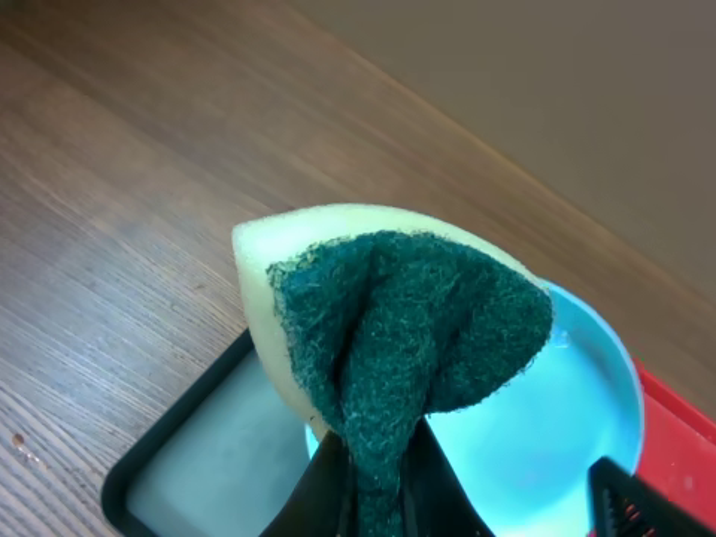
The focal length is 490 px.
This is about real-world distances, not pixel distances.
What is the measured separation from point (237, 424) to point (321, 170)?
0.265 m

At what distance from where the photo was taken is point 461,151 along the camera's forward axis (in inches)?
22.79

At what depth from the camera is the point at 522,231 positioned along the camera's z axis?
0.544 meters

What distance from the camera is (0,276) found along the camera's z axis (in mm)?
377

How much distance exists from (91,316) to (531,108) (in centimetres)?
48.2

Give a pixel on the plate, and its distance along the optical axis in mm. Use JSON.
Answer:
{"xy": [583, 412], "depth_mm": 270}

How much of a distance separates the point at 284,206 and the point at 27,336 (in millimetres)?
231

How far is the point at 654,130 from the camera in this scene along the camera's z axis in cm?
47.8

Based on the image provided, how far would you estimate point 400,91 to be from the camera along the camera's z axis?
598mm

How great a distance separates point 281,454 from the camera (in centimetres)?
37.0

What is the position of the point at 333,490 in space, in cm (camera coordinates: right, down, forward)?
(-0.3, 3.0, 6.6)

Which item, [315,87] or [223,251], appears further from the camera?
[315,87]

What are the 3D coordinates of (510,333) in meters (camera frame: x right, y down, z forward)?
(0.027, 0.012, 0.085)

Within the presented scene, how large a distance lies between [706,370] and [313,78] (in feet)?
1.842

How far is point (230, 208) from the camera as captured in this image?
45.8cm

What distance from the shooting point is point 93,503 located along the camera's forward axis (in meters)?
0.327

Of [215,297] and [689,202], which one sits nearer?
[215,297]

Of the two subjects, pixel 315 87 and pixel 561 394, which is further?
pixel 315 87
